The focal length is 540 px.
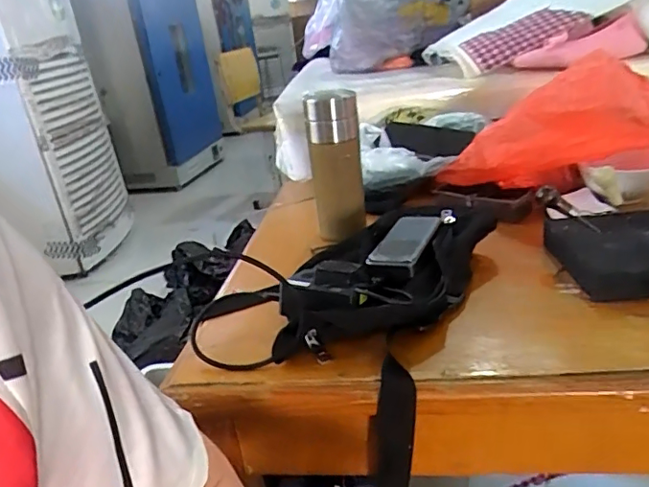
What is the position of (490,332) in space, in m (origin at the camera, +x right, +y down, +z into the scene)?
(0.153, 0.082, 0.501)

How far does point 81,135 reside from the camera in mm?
2228

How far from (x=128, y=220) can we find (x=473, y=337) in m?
2.329

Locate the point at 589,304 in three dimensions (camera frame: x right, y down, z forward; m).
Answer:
(0.252, 0.058, 0.517)

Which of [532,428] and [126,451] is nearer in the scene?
[126,451]

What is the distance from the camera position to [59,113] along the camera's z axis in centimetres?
223.9

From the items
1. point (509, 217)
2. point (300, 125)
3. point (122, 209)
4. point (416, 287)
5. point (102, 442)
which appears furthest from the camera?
point (122, 209)

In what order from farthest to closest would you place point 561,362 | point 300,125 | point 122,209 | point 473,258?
point 122,209 → point 300,125 → point 473,258 → point 561,362

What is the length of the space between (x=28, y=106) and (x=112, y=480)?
201.3 cm

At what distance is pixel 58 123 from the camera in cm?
224.5

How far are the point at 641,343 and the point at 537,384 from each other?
10.0cm

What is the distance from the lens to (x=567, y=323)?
49.0 cm

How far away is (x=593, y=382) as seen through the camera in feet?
1.419

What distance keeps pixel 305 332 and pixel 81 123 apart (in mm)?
2137

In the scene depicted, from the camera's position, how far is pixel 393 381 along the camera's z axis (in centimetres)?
45.5

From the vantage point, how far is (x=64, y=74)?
2260mm

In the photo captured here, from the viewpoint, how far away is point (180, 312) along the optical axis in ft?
4.912

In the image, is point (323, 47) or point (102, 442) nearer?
point (102, 442)

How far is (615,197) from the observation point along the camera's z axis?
0.703 metres

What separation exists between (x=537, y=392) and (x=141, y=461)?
31.2cm

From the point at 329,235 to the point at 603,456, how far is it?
40.3 cm

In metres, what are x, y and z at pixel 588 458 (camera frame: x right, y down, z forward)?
(0.229, 0.187, 0.471)

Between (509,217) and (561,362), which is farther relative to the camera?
(509,217)
